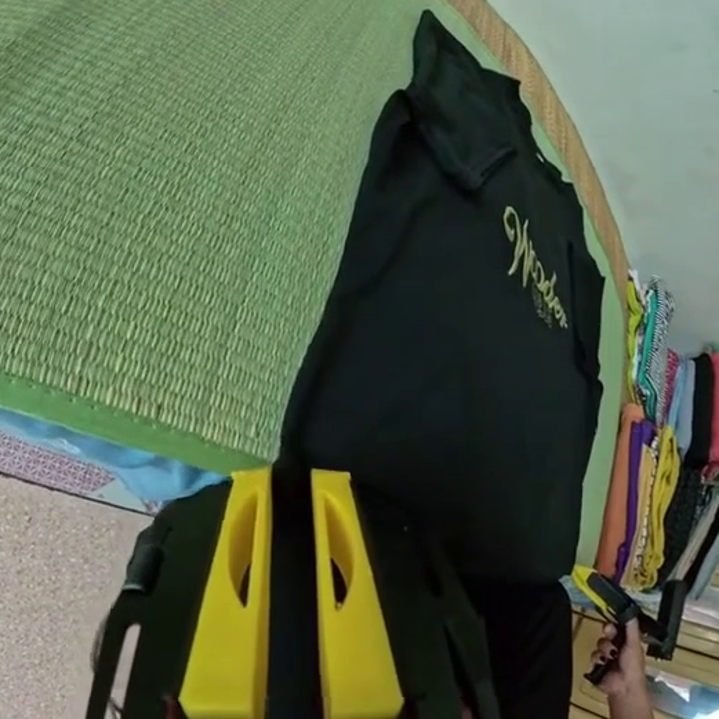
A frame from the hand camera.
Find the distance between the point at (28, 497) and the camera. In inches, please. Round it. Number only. 16
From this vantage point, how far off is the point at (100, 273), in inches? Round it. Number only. 5
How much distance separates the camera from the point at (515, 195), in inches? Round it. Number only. 17
